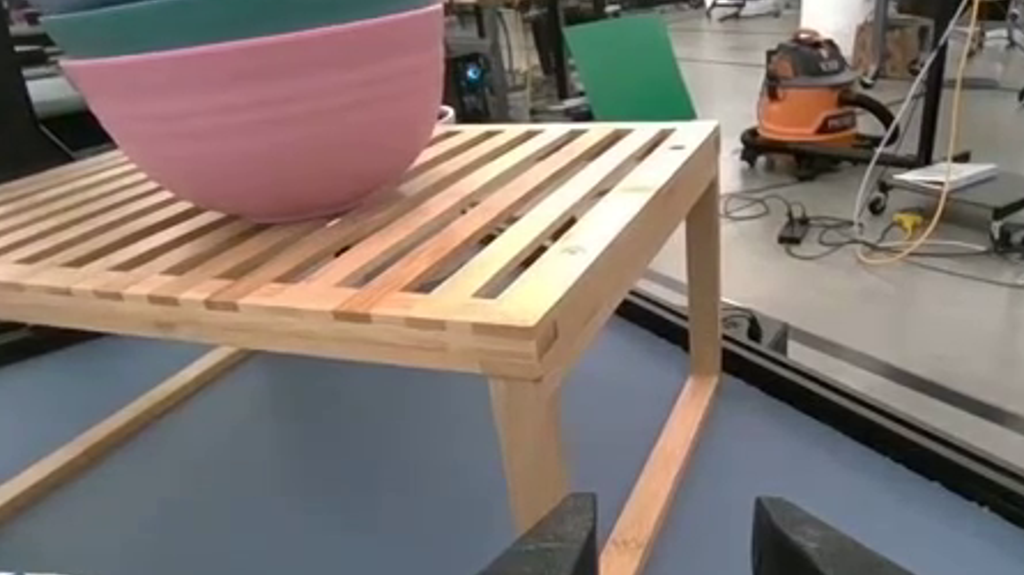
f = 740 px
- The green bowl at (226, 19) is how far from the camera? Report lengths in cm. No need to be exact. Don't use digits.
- twenty-six centimetres
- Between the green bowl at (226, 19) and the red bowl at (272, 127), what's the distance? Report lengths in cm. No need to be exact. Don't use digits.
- four centimetres
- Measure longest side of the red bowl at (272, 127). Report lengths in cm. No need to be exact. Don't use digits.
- twelve centimetres
